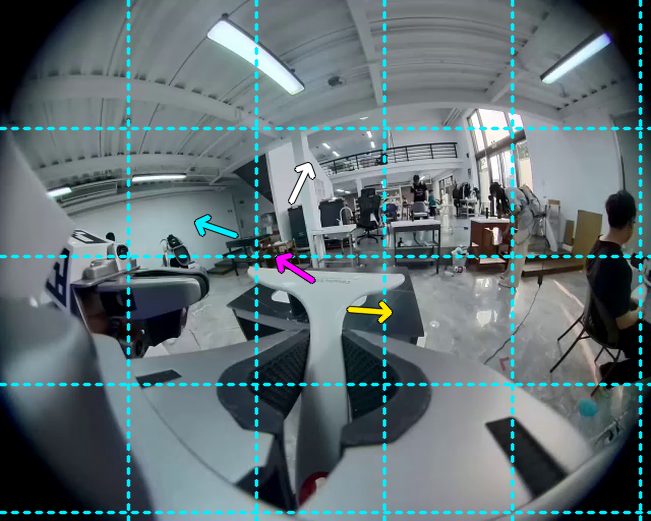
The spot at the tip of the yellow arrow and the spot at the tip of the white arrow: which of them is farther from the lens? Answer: It's the spot at the tip of the white arrow.
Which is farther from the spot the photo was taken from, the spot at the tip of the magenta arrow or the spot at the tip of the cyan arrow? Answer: Looks like the spot at the tip of the cyan arrow.
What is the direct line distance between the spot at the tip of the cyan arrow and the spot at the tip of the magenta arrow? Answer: The distance is about 3.12 m.
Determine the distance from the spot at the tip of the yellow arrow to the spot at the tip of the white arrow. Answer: ~2.84 m
